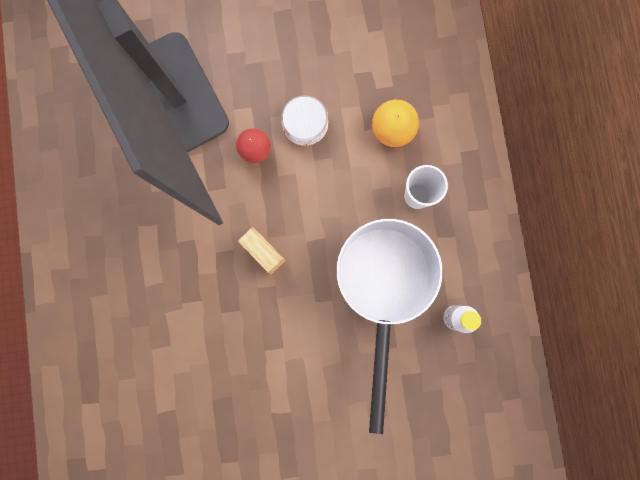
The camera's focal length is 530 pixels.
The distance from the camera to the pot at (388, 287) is 36.8 inches.
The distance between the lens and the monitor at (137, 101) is 24.8 inches.
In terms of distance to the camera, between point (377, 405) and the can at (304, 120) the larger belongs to the can at (304, 120).
